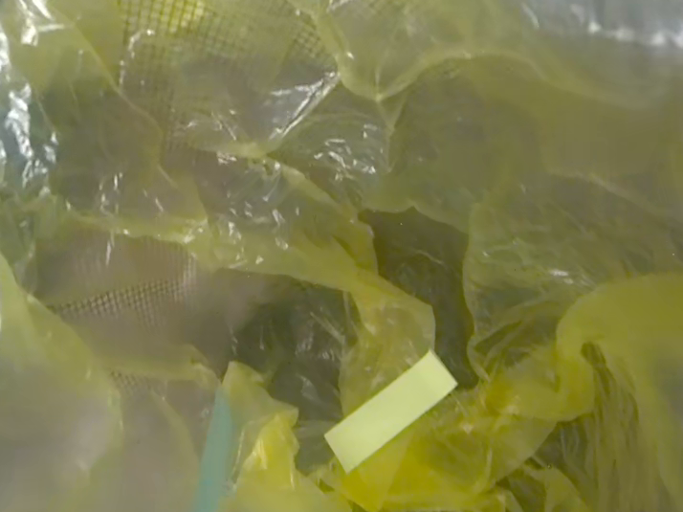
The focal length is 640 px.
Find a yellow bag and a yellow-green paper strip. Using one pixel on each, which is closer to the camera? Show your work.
Yellow bag: pixel (351, 99), depth ≈ 23.7 cm
Yellow-green paper strip: pixel (408, 397), depth ≈ 31.3 cm
Compare the depths: 23.7 < 31.3
Closer: yellow bag
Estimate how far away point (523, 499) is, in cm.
29.4
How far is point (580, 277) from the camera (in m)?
0.202
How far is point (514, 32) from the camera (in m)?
0.154
